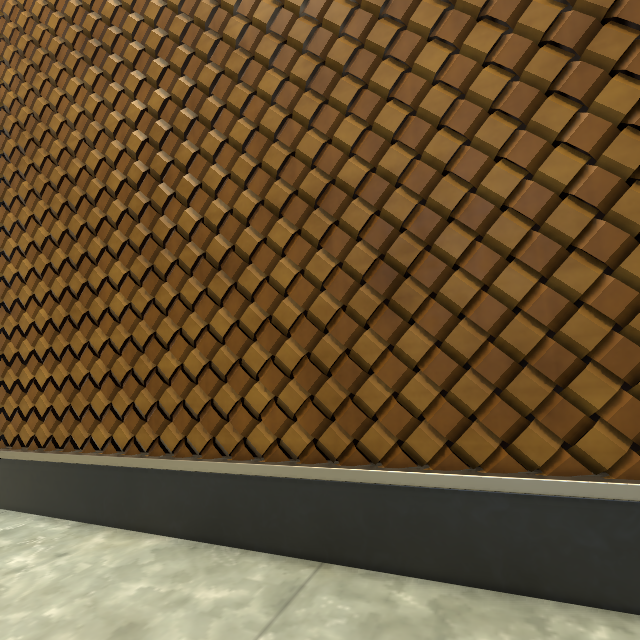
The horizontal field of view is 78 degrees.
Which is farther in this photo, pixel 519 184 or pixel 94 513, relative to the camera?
pixel 94 513

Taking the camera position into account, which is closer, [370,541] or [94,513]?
[370,541]

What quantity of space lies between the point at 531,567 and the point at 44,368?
1120 millimetres

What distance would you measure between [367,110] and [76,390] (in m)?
0.89

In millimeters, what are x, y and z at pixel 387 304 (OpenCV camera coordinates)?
(111, -26, 656)

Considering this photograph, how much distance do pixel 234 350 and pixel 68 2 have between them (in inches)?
42.19

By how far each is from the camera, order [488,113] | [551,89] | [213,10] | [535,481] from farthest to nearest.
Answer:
[213,10]
[488,113]
[551,89]
[535,481]

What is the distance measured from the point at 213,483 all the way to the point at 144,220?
57.5 centimetres

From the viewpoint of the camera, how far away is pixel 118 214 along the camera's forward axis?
0.92 m

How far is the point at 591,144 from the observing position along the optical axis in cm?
51.9

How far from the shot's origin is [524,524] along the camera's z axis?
20.34 inches

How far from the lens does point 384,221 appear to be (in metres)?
0.64

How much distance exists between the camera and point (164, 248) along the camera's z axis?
88.7 cm

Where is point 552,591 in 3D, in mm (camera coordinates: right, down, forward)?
(292, 341, 499)

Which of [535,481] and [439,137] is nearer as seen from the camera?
[535,481]

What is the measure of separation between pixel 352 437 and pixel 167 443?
406 mm

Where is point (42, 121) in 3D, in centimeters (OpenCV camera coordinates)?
(-75.1, -53.7, 107.5)

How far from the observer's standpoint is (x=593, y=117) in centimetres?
51.9

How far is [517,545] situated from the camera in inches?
20.43

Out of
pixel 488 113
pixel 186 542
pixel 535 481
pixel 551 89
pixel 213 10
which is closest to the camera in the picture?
pixel 535 481

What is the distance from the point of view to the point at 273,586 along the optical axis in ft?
1.91

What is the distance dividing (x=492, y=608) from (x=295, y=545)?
0.998 feet

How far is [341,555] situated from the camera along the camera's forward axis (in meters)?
0.62
